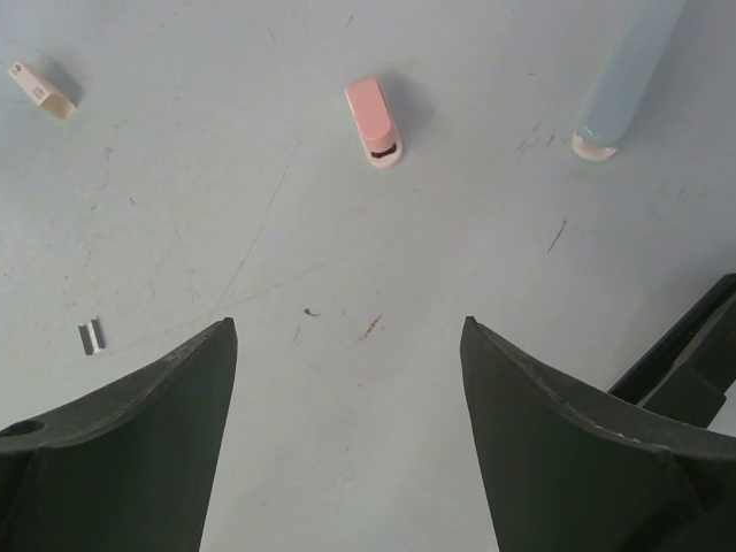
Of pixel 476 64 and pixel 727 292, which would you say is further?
pixel 476 64

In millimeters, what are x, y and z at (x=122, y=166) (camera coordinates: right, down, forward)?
(-212, -95, 419)

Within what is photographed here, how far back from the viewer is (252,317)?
14.51 inches

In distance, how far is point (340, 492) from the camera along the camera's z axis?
1.089ft

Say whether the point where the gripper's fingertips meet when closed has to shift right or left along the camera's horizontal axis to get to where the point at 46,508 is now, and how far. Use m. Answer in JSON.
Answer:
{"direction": "left", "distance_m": 0.031}

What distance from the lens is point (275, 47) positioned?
0.412 meters

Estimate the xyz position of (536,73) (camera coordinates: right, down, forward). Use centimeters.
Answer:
(12.2, -14.8, 36.3)

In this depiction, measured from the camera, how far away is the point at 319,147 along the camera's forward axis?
386mm

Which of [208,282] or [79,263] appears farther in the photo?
[79,263]

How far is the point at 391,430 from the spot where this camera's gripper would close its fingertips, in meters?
0.205

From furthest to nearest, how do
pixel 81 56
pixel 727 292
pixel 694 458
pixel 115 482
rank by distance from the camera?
pixel 81 56
pixel 727 292
pixel 115 482
pixel 694 458

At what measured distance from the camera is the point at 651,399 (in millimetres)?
268

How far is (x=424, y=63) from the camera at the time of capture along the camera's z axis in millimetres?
382

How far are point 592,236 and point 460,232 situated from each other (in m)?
0.087

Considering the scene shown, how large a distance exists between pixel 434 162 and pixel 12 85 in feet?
1.364

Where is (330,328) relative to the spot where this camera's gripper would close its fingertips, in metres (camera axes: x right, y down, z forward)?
(-0.021, 0.021, 0.206)

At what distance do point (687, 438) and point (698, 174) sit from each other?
0.324 m

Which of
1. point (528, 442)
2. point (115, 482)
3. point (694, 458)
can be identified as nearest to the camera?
point (694, 458)

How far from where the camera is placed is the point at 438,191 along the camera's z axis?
14.18 inches

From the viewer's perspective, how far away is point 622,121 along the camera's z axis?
308mm

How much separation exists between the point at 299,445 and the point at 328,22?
33.3 centimetres

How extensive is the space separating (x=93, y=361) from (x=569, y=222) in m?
0.374

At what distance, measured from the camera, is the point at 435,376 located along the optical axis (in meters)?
0.335

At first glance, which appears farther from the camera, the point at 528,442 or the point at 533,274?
the point at 533,274

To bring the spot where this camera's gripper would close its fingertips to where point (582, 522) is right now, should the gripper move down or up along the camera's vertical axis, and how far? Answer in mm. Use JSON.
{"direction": "down", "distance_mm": 20}

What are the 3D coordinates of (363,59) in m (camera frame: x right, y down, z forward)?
(-0.003, -0.172, 0.393)

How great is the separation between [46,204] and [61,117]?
81mm
